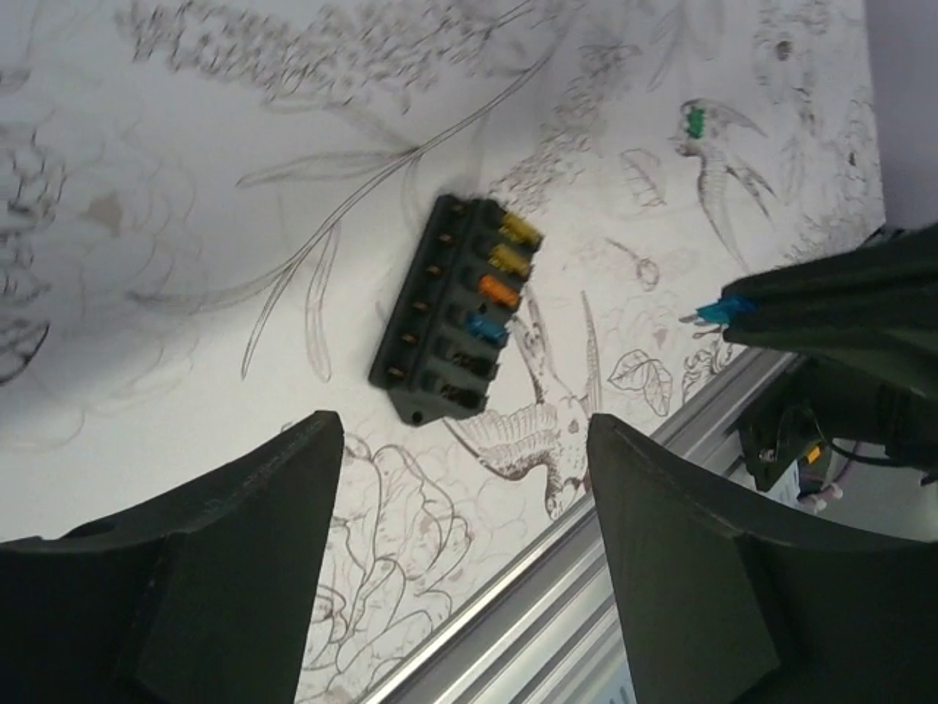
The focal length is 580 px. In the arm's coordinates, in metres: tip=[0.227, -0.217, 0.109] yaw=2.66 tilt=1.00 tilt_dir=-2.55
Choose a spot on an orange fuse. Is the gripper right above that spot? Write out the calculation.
Orange fuse: at (493, 289)
Where the gripper would land: (304, 389)
Offset right in the picture ≈ 0.070 m
Offset up in the picture ≈ 0.041 m
Picture right, in the arm's axes = (cos(yaw), sin(yaw)) = (cos(2.66), sin(2.66)) = (-0.886, 0.463)
Picture up, in the arm's axes = (-sin(yaw), cos(yaw)) = (-0.463, -0.886)
Move = offset right * picture right + offset up * picture up = 0.070 * (-0.886, 0.463) + 0.041 * (-0.463, -0.886) = (-0.081, -0.004) m
New position = tip + move = (0.227, -0.217) + (-0.081, -0.004) = (0.146, -0.221) m
Distance to move = sqrt((-0.081)^2 + (-0.004)^2) = 0.081 m
Lined up (within 0.02 m)? 0.081 >= 0.02, so no
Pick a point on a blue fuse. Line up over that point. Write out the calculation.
Blue fuse: at (484, 329)
Where the gripper would land: (304, 389)
Offset right in the picture ≈ 0.065 m
Offset up in the picture ≈ 0.024 m
Picture right, in the arm's axes = (cos(yaw), sin(yaw)) = (cos(2.66), sin(2.66)) = (-0.886, 0.463)
Picture up, in the arm's axes = (-sin(yaw), cos(yaw)) = (-0.463, -0.886)
Move = offset right * picture right + offset up * picture up = 0.065 * (-0.886, 0.463) + 0.024 * (-0.463, -0.886) = (-0.069, 0.009) m
New position = tip + move = (0.227, -0.217) + (-0.069, 0.009) = (0.158, -0.208) m
Distance to move = sqrt((-0.069)^2 + 0.009^2) = 0.070 m
Lined up before moving (within 0.02 m)? 0.070 >= 0.02, so no
